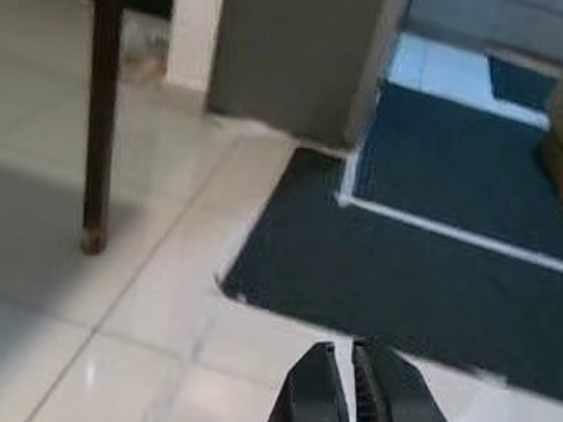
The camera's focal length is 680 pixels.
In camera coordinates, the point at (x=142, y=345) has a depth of 1.2 metres.
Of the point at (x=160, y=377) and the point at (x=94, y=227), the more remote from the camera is the point at (x=94, y=227).
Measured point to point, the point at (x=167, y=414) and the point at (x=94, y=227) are 0.4 metres apart.
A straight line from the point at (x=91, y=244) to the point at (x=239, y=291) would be 0.3 metres long.
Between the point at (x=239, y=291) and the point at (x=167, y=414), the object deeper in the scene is the point at (x=239, y=291).
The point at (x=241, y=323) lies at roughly 1.3 metres from the camera.
